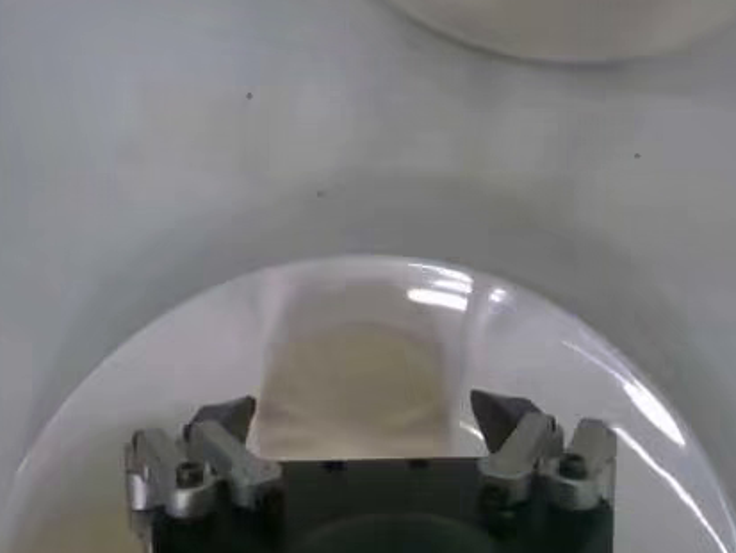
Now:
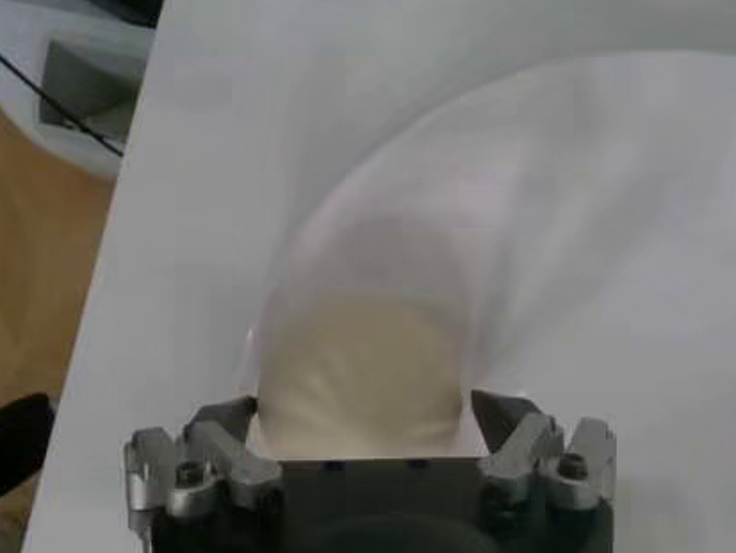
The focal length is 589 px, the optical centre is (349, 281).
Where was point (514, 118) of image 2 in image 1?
[227, 320]
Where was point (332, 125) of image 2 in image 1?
[69, 328]
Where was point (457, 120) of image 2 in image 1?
[174, 327]
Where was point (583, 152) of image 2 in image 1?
[295, 342]
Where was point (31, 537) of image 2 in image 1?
out of view
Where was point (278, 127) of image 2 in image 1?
[15, 334]
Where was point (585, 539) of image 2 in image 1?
on the gripper
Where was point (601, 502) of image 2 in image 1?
on the gripper
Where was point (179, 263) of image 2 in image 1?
out of view
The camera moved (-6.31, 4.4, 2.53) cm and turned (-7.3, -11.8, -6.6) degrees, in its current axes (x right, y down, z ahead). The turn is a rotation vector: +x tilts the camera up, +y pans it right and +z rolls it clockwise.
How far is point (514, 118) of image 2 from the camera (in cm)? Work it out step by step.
In image 1: (227, 320)
Lens distortion: small
Without the rotation = (227, 320) rotated by (7.3, 11.8, 6.6) degrees = (351, 238)
Parallax in x = 351 - 514 = -163 px
Pixels from centre = 351 - 349 = 2 px
Depth = (focal length * move right - pixels from centre * move ahead) / parallax = (589 * (-6.31) - 2 * 2.53) / (-163) = (-3716.59 - 5.06) / (-163) = -3721.65 / (-163) = 22.8 cm
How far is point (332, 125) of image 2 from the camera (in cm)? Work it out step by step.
In image 1: (69, 328)
Lens distortion: small
Without the rotation = (69, 328) rotated by (7.3, 11.8, 6.6) degrees = (207, 229)
Parallax in x = 207 - 332 = -125 px
Pixels from centre = 207 - 349 = -142 px
Depth = (focal length * move right - pixels from centre * move ahead) / parallax = (589 * (-6.31) - (-142) * 2.53) / (-125) = (-3716.59 - (-359.26)) / (-125) = -3357.33 / (-125) = 26.9 cm
